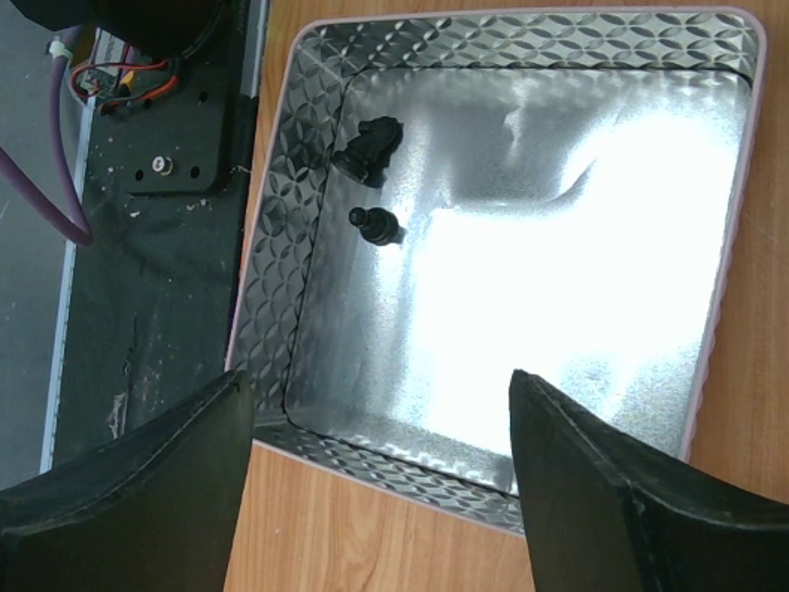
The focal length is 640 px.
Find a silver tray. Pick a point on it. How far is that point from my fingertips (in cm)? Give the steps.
Where the fingertips would meet: pixel (354, 390), depth ≈ 14.9 cm
Silver tray: pixel (560, 193), depth ≈ 25.2 cm
Forward = object depth - fingertip depth = 25.2 - 14.9 = 10.3 cm
Right of the fingertips ≈ 7.7 cm
Down from the fingertips ≈ -6.5 cm
Distance = sqrt(forward^2 + right^2 + down^2) = sqrt(10.3^2 + 7.7^2 + (-6.5)^2) = 14.4 cm
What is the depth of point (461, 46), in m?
0.255
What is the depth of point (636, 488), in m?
0.080
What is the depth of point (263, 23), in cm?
33.1
